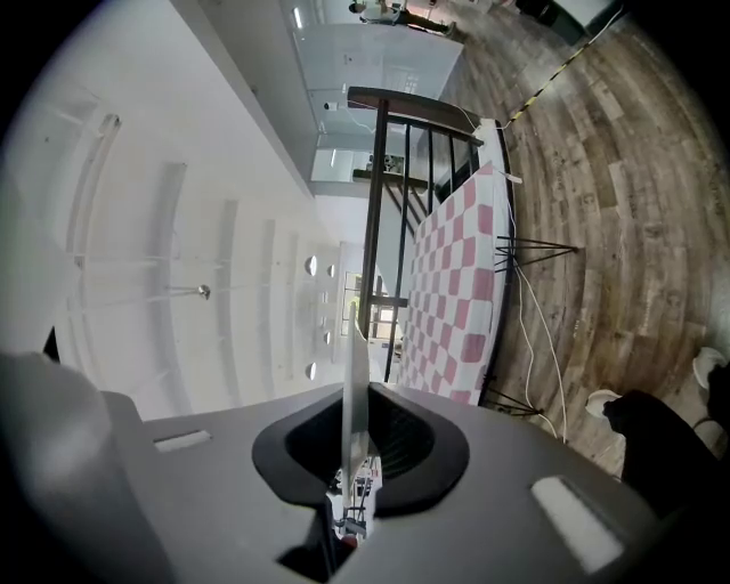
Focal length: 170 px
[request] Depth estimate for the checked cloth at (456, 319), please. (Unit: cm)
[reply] 48.8 centimetres
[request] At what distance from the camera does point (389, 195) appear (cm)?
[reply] 244.2 centimetres
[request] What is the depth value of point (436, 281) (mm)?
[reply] 654 millimetres
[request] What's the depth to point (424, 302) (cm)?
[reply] 75.2 centimetres
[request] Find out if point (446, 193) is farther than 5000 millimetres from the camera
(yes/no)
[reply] no
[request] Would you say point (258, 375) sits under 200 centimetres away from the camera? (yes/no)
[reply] no
